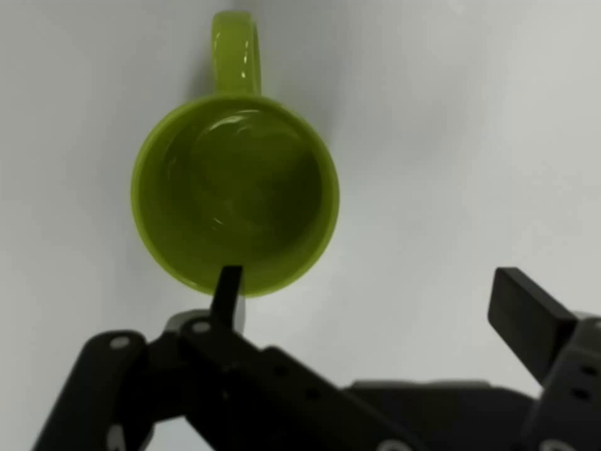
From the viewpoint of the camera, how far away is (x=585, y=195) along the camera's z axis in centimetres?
28.2

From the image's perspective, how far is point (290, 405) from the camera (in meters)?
0.082

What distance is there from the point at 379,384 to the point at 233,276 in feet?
0.201

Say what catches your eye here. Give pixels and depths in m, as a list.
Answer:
- empty cup [237,175]: 0.265 m

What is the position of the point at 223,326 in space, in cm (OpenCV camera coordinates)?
(-2.0, 2.6, 11.6)

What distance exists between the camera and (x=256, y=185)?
26.7 cm

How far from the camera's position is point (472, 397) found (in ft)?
0.309

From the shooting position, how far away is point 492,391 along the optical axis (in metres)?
0.097

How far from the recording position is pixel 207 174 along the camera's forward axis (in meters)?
0.263

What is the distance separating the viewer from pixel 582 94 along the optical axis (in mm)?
266

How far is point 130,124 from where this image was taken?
264mm

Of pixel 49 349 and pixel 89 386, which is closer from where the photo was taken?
pixel 89 386

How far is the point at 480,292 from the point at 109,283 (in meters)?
0.237

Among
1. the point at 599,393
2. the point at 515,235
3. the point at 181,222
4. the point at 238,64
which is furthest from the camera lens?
the point at 515,235

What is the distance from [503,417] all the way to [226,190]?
20.4 centimetres

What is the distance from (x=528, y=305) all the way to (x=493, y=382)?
204mm

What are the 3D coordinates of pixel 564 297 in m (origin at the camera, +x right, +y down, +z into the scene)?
(0.168, 0.046, 0.300)

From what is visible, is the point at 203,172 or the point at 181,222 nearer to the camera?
the point at 181,222
